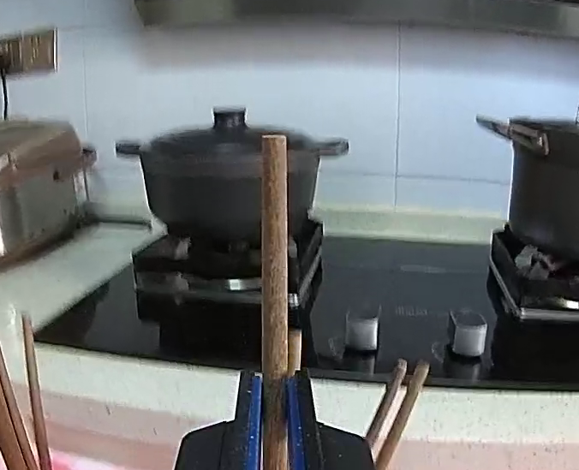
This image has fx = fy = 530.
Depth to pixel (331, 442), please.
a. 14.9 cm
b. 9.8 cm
b
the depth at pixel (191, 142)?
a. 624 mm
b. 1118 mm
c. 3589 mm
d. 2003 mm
a
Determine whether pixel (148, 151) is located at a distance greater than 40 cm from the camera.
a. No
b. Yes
b
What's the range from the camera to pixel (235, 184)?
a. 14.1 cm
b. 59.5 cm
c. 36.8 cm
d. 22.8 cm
b
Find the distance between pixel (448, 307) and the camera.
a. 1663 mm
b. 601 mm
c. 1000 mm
b
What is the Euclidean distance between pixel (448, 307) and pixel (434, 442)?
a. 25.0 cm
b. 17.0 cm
a
